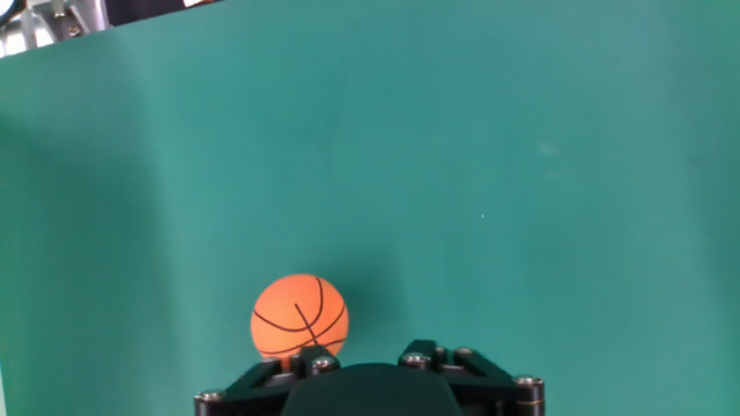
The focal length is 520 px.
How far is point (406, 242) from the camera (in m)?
0.364
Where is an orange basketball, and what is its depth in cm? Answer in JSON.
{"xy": [298, 316], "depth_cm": 31.1}
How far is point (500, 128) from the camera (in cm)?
36.3
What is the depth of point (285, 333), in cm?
31.0
